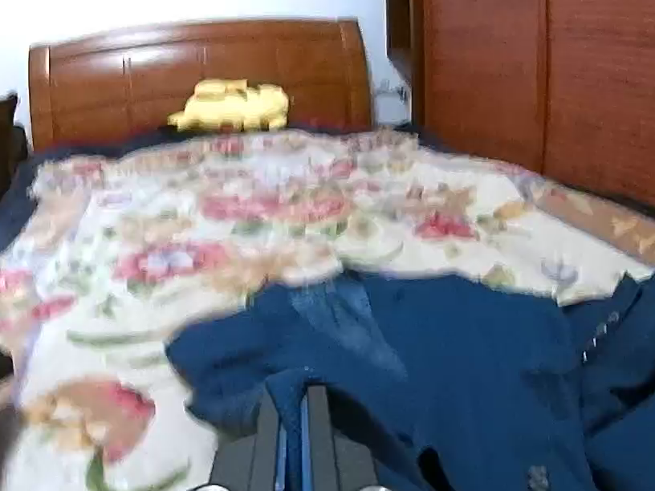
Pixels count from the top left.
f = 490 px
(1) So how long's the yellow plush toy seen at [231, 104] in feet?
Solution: About 1.3 ft.
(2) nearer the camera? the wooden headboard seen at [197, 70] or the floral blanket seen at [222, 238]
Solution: The floral blanket.
